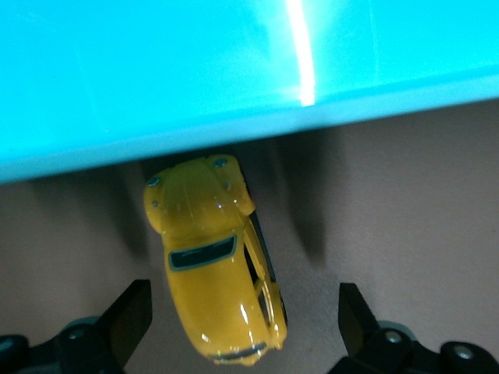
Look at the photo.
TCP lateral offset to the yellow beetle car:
1.8 centimetres left
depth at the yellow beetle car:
14.0 centimetres
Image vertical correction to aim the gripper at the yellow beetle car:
up
